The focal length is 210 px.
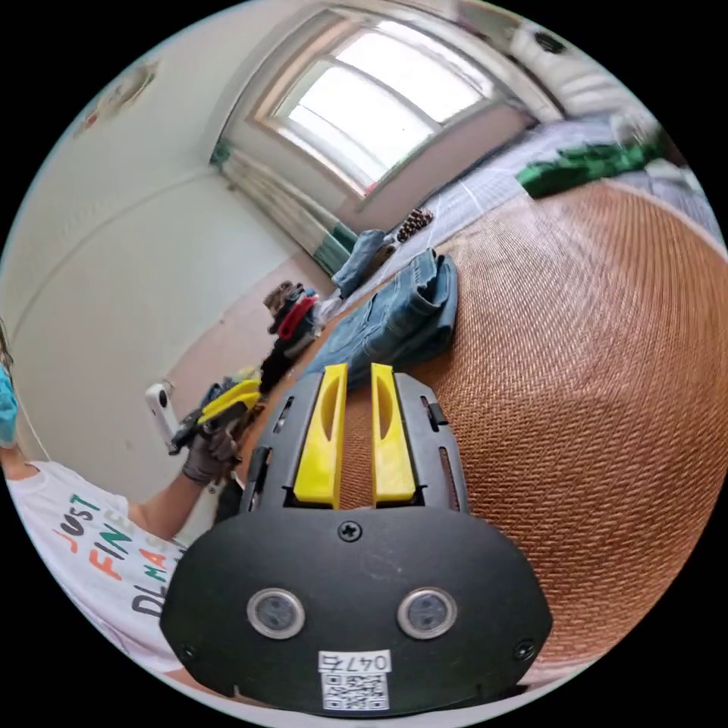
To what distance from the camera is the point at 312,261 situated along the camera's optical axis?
7.981ft

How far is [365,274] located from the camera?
1071 mm

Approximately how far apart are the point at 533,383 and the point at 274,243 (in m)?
2.762

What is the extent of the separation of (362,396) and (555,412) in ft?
0.899

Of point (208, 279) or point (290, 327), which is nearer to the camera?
point (290, 327)

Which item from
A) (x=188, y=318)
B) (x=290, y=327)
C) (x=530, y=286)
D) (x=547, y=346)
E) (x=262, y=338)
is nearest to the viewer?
(x=547, y=346)

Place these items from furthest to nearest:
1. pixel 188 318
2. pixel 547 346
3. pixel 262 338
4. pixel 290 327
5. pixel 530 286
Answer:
pixel 262 338
pixel 188 318
pixel 290 327
pixel 530 286
pixel 547 346

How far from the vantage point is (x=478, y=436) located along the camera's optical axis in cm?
15.9

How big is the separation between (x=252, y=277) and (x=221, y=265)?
1.116 ft

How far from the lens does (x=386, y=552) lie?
0.131ft

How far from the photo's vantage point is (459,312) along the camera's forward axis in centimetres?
29.1

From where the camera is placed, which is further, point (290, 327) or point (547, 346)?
point (290, 327)

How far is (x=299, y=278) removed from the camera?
88.60 inches

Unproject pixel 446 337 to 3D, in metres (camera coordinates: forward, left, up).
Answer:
(0.260, -0.102, 0.042)

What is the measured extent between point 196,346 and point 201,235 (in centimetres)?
123.9

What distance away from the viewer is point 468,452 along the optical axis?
0.157 metres

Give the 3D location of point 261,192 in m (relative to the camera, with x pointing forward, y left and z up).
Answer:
(1.866, 1.293, 2.180)

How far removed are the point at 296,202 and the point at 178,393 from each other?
2280 millimetres

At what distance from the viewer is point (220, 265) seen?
163.5 centimetres

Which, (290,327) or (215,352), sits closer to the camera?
(290,327)

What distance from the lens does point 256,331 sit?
176.4cm

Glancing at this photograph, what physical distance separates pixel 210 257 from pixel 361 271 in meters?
1.681

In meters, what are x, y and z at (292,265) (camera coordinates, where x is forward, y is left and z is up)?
(2.227, 0.870, 1.221)
